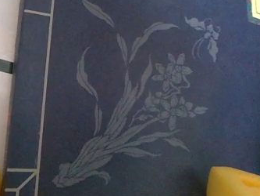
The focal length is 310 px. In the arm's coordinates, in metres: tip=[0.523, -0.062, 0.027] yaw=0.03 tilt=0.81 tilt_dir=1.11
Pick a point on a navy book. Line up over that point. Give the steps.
Navy book: pixel (164, 19)
Spot straight below the gripper: (102, 180)
Offset right in the image ≈ 0.024 m
Offset up in the image ≈ 0.055 m
Image right, in the arm's axes = (cos(yaw), sin(yaw)) = (cos(0.03), sin(0.03)) = (1.000, 0.030)
Image up, in the arm's axes = (-sin(yaw), cos(yaw)) = (-0.030, 1.000)
Move = offset right × image right + offset up × image up = 0.024 × (1.000, 0.030) + 0.055 × (-0.030, 1.000) = (0.022, 0.056) m
New position = tip + move = (0.523, -0.062) + (0.022, 0.056) = (0.545, -0.006) m
Distance to move = √(0.022² + 0.056²) = 0.060 m
Lined up before moving (within 0.02 m)? 0.060 ≥ 0.02, so no
